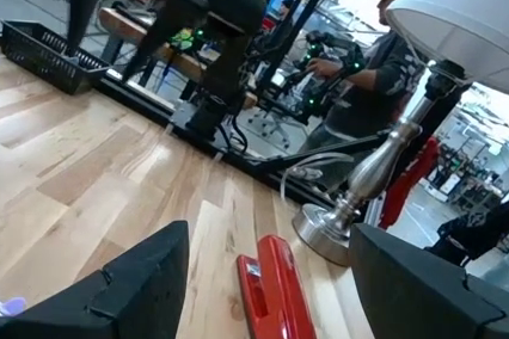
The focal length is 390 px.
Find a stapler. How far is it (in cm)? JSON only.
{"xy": [282, 331], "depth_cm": 34.6}
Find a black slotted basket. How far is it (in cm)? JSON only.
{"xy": [35, 45], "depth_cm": 60.1}
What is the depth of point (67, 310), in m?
0.06
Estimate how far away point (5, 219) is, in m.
0.33
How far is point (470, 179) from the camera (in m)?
4.27
